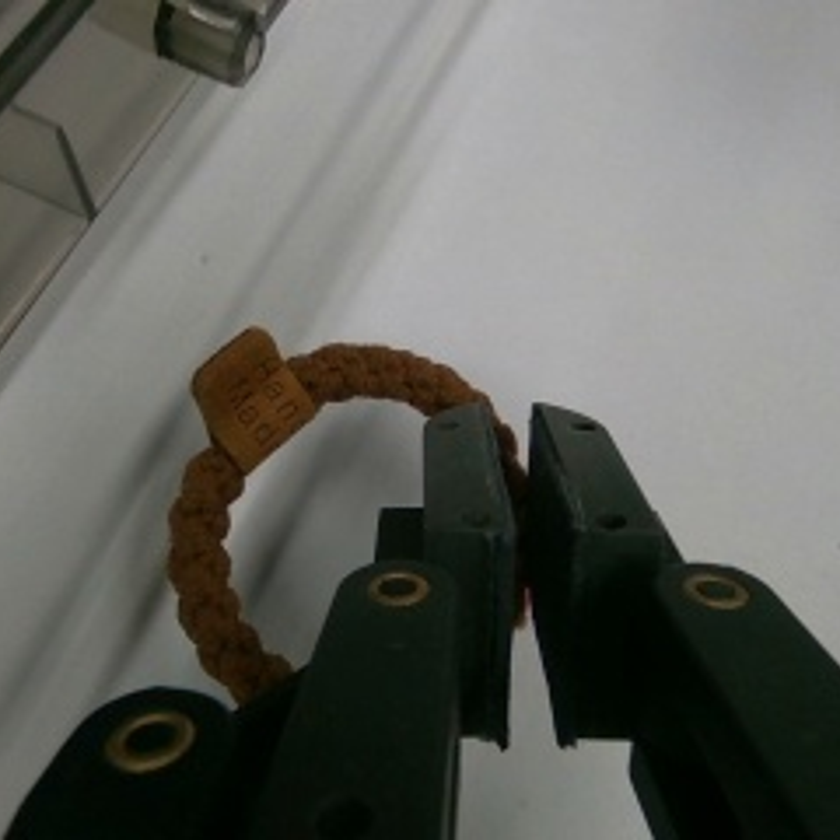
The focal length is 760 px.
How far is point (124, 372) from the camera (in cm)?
12.9
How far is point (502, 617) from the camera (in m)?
0.078
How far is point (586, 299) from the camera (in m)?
0.147
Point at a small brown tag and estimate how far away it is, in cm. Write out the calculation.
Position in the image: (253, 397)
Endpoints: (214, 354), (286, 440)
Apparent size = √((286 - 214)² + (440 - 354)²) = 112 px
Actual size ≈ 1.3 cm
Distance = focal length · actual size / apparent size = 760 · 1.3 / 112 = 8.8 cm
